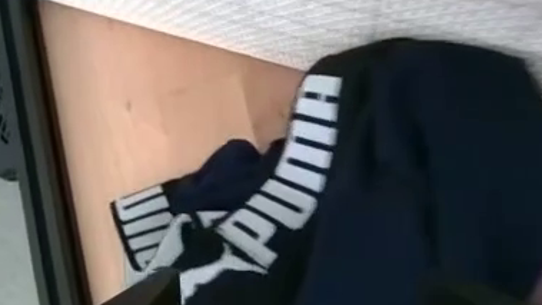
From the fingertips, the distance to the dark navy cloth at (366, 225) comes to 4.4 centimetres.
